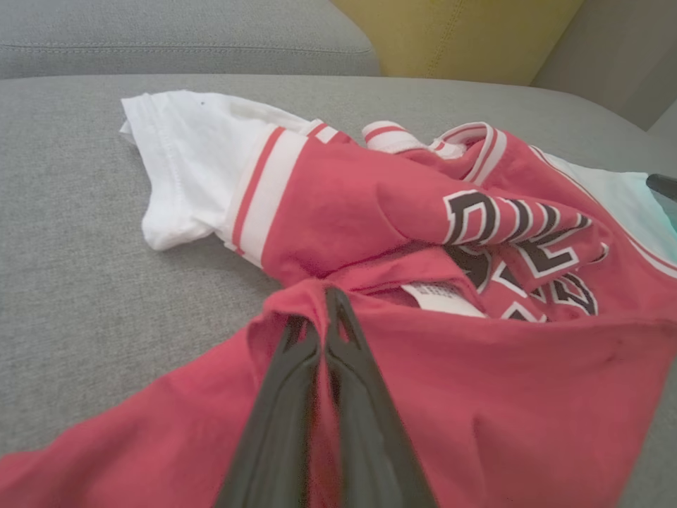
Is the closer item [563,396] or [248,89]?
[563,396]

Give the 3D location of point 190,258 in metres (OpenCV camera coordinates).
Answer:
(-0.067, 0.002, 0.152)

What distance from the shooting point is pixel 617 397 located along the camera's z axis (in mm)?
147

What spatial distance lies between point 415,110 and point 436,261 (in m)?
0.221

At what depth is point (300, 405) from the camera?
67 millimetres

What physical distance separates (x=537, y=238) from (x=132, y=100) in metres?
0.210

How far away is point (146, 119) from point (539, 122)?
0.379 metres

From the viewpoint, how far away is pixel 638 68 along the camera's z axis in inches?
23.36

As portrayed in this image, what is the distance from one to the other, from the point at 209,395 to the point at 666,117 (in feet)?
3.345

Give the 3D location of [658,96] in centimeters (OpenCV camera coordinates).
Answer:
(60.3, -29.8, 65.9)

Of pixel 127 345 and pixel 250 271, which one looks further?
pixel 250 271

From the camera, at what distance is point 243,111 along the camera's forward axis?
0.561ft

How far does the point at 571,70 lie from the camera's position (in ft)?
2.193

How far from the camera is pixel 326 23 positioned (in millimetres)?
537

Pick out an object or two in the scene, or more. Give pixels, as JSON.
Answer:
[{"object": "garment", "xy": [503, 381]}]

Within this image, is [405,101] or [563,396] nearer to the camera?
[563,396]

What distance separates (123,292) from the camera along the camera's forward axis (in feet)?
0.440

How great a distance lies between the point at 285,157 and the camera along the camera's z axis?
136 mm
